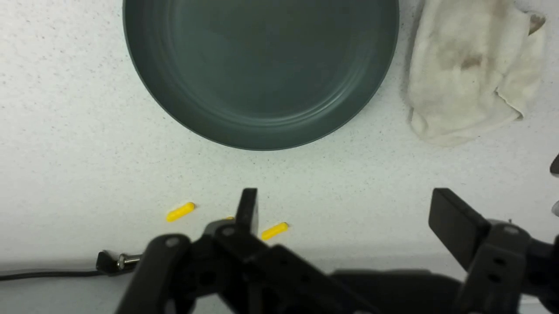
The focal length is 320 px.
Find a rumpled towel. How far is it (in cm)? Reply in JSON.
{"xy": [467, 74], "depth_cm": 36.3}
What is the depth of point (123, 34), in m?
0.33
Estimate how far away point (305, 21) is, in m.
0.32
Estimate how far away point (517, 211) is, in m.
0.55
